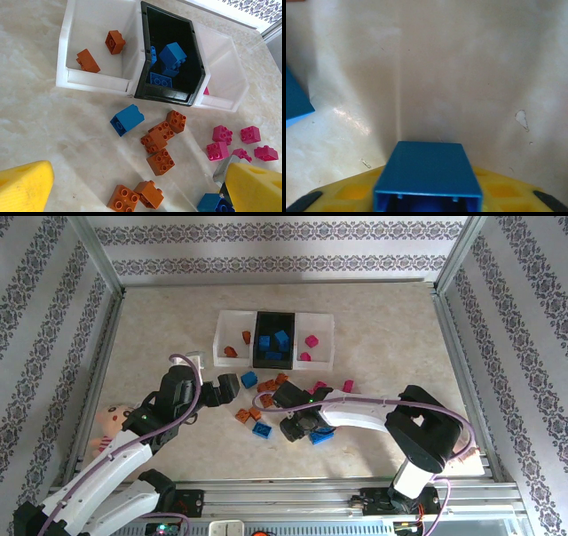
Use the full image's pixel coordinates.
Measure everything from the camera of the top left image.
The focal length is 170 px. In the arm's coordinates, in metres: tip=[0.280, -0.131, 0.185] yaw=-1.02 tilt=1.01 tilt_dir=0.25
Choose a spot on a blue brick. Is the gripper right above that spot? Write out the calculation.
Blue brick: pixel (128, 119)
Spot straight below the gripper: (83, 187)
Error right in the picture ≈ 0.047 m
Error up in the picture ≈ 0.093 m
Picture right, in the arm's axes = (cos(yaw), sin(yaw)) = (cos(-1.02), sin(-1.02)) = (0.523, -0.852)
Picture up, in the arm's axes = (-sin(yaw), cos(yaw)) = (0.852, 0.523)
Move = error right × picture right + error up × picture up = 0.047 × (0.523, -0.852) + 0.093 × (0.852, 0.523) = (0.104, 0.009) m
Goal = tip + move = (0.280, -0.131) + (0.104, 0.009) = (0.384, -0.122) m
Distance to move = √(0.104² + 0.009²) = 0.104 m
Lined up (within 0.02 m)? 0.104 ≥ 0.02, so no
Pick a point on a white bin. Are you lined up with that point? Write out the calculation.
White bin: pixel (63, 66)
Spot straight below the gripper: (83, 187)
Error right in the picture ≈ -0.058 m
Error up in the picture ≈ 0.146 m
Picture right, in the arm's axes = (cos(yaw), sin(yaw)) = (cos(-1.02), sin(-1.02)) = (0.523, -0.852)
Picture up, in the arm's axes = (-sin(yaw), cos(yaw)) = (0.852, 0.523)
Move = error right × picture right + error up × picture up = -0.058 × (0.523, -0.852) + 0.146 × (0.852, 0.523) = (0.094, 0.126) m
Goal = tip + move = (0.280, -0.131) + (0.094, 0.126) = (0.374, -0.005) m
Distance to move = √(0.094² + 0.126²) = 0.157 m
Lined up (within 0.02 m)? 0.157 ≥ 0.02, so no
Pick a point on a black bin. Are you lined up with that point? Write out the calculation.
Black bin: pixel (143, 84)
Spot straight below the gripper: (83, 187)
Error right in the picture ≈ 0.063 m
Error up in the picture ≈ 0.153 m
Picture right, in the arm's axes = (cos(yaw), sin(yaw)) = (cos(-1.02), sin(-1.02)) = (0.523, -0.852)
Picture up, in the arm's axes = (-sin(yaw), cos(yaw)) = (0.852, 0.523)
Move = error right × picture right + error up × picture up = 0.063 × (0.523, -0.852) + 0.153 × (0.852, 0.523) = (0.163, 0.026) m
Goal = tip + move = (0.280, -0.131) + (0.163, 0.026) = (0.443, -0.105) m
Distance to move = √(0.163² + 0.026²) = 0.165 m
Lined up (within 0.02 m)? 0.165 ≥ 0.02, so no
